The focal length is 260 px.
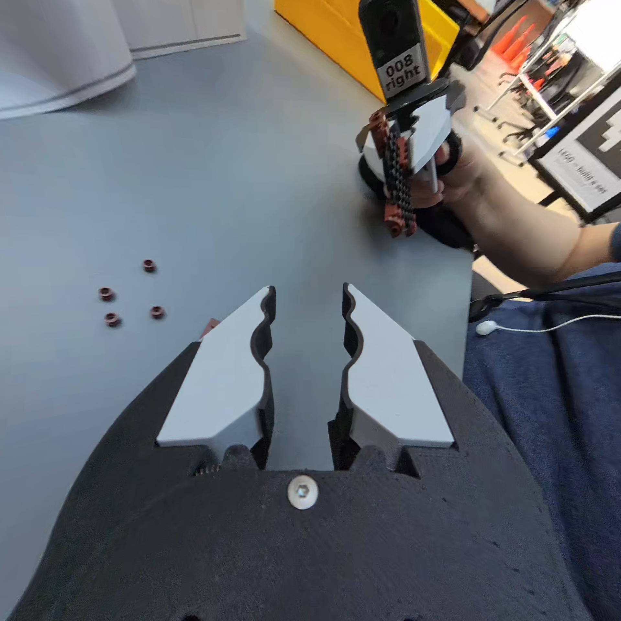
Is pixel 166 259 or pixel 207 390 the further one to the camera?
pixel 166 259

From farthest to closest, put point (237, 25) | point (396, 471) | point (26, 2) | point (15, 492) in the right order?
point (237, 25)
point (26, 2)
point (15, 492)
point (396, 471)

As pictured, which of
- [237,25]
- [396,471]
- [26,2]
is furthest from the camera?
[237,25]

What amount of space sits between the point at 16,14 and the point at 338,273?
28.5 cm

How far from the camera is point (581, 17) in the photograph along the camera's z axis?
8.287ft

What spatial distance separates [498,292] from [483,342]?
31.5 centimetres

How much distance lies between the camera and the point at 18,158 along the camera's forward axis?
0.175m

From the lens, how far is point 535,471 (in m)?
0.185

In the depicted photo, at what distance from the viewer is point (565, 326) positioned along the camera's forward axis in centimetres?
23.3

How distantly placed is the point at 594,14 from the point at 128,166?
448.0cm

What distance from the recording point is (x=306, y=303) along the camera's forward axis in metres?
0.221

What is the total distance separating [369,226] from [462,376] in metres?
0.188

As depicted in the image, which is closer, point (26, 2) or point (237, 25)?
point (26, 2)

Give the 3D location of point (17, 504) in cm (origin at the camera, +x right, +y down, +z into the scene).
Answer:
(-13.0, 8.6, 11.6)

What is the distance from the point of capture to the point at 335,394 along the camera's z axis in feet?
0.647

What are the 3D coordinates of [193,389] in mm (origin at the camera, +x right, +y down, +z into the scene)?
(-34, 23, 76)

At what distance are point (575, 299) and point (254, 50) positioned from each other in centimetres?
48.2

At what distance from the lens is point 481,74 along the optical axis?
4.166 metres

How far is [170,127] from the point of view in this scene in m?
0.240

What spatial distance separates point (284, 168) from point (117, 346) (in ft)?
0.764

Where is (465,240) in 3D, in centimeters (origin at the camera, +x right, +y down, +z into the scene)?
(20.9, -9.4, 35.0)

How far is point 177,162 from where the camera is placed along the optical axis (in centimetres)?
22.7

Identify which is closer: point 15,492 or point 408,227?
point 15,492
